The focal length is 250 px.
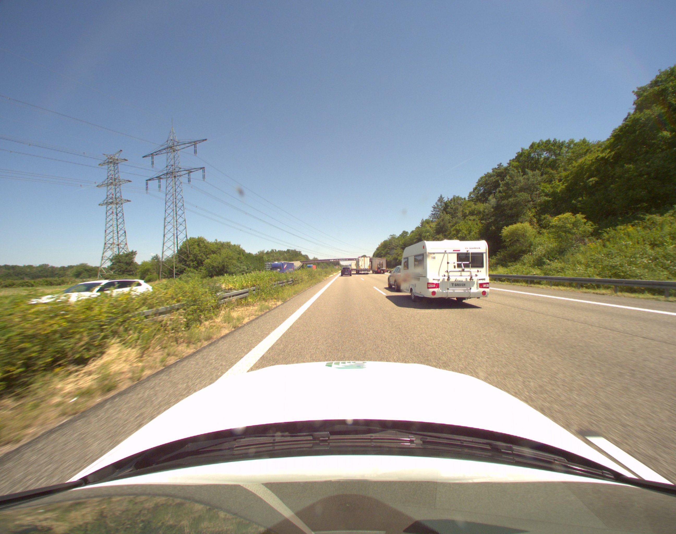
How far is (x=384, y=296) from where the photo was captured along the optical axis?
13.2 meters

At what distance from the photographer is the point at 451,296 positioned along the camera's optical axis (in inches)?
312

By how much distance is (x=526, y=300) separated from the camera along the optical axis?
1087 cm

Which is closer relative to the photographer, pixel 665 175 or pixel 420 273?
pixel 420 273

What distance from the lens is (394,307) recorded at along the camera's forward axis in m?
9.47

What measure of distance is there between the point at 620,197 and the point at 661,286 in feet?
47.8

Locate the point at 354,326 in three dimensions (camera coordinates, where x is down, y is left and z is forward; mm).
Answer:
(1554, -306, 6528)

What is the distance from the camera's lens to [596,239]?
66.9 feet

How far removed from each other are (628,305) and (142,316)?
14.8m

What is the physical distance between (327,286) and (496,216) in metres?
25.8

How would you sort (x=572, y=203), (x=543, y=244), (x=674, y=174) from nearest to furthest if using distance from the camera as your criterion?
(x=674, y=174)
(x=543, y=244)
(x=572, y=203)

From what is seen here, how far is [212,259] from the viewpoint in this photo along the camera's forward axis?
206ft

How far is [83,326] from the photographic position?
12.3 ft

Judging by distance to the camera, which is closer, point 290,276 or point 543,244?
point 290,276

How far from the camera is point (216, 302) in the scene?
7304 millimetres

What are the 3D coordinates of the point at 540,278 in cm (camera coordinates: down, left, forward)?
(90, -1356, 1732)

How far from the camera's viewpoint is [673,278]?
11.9 metres

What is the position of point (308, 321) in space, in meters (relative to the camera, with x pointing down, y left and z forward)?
(1.60, 0.99, 7.28)

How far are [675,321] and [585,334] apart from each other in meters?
3.51

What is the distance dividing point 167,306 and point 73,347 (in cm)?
181

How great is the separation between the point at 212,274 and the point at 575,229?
66605mm

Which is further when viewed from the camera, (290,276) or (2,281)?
(2,281)

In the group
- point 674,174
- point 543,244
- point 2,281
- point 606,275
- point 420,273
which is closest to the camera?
point 420,273
